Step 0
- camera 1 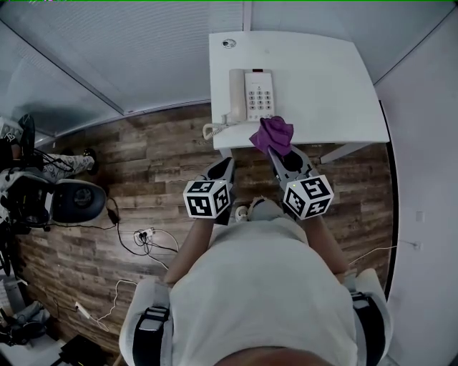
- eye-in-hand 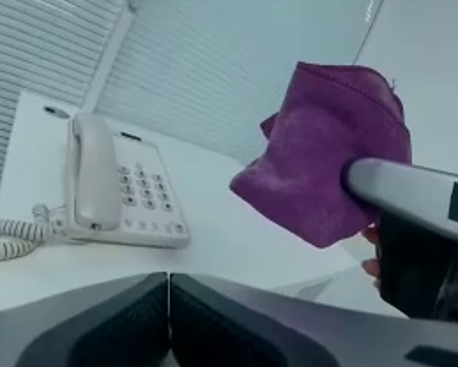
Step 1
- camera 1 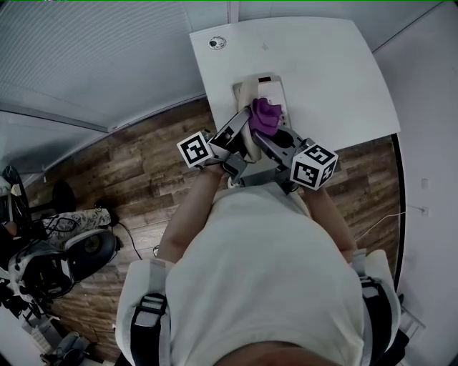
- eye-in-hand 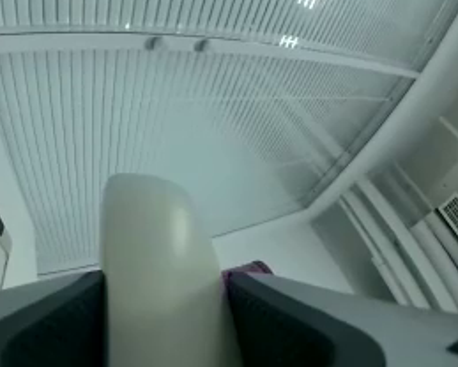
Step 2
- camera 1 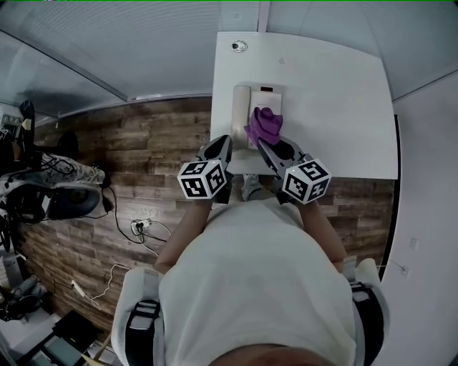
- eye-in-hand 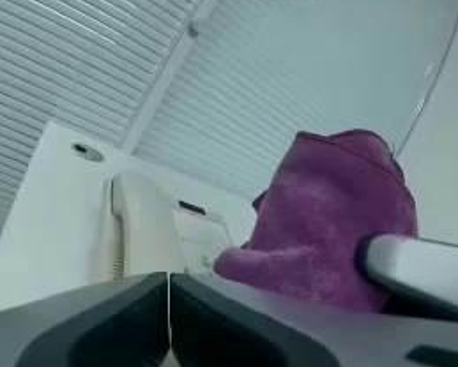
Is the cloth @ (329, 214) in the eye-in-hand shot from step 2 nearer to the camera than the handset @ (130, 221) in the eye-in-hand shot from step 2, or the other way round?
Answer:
cloth
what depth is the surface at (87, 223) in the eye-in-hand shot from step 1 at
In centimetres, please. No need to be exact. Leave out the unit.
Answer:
90
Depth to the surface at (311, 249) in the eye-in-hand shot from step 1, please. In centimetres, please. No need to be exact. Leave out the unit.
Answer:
189
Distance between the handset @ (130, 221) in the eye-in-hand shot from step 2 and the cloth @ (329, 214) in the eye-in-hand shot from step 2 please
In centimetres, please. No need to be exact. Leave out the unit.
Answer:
14
